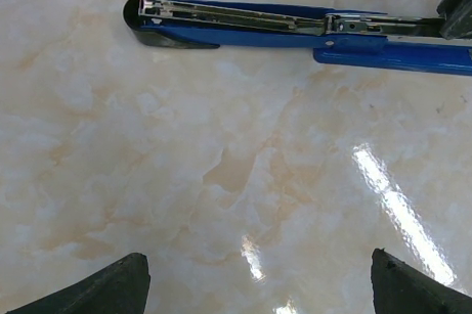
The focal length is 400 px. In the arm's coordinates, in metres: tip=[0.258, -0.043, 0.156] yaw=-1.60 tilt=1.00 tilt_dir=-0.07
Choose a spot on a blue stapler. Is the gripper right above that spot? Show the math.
Blue stapler: pixel (467, 41)
Where the gripper would land: (248, 262)
Offset right in the picture ≈ 0.157 m
Offset up in the picture ≈ 0.159 m
Picture right, in the arm's axes = (cos(yaw), sin(yaw)) = (cos(-1.60), sin(-1.60)) = (-0.029, -1.000)
Picture up, in the arm's axes = (-sin(yaw), cos(yaw)) = (1.000, -0.029)
Move = offset right × picture right + offset up × picture up = 0.157 × (-0.029, -1.000) + 0.159 × (1.000, -0.029) = (0.154, -0.162) m
Goal = tip + move = (0.258, -0.043) + (0.154, -0.162) = (0.412, -0.205) m
Distance to move = √(0.154² + (-0.162)²) = 0.224 m
Lined up (within 0.02 m)? 0.224 ≥ 0.02, so no
